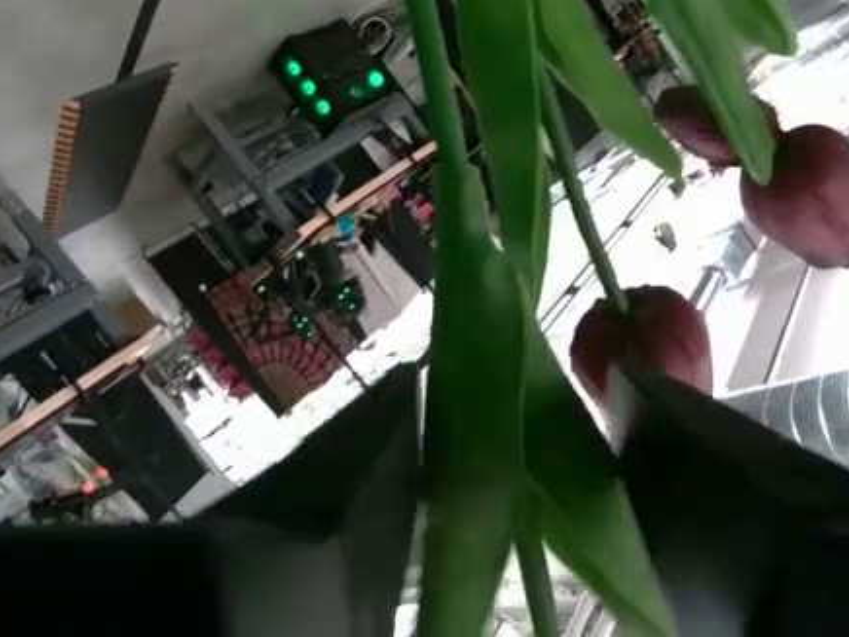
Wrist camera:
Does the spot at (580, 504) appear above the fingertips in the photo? no
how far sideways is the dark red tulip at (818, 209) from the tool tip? 9.1cm right
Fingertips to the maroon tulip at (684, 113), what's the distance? 11.5cm
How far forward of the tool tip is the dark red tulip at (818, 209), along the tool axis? 7.1cm
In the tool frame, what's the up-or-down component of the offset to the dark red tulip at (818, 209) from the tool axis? 1.4cm up
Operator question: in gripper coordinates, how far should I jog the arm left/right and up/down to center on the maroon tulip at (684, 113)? 5.8cm right; 3.7cm up
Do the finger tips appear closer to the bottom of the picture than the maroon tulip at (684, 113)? yes
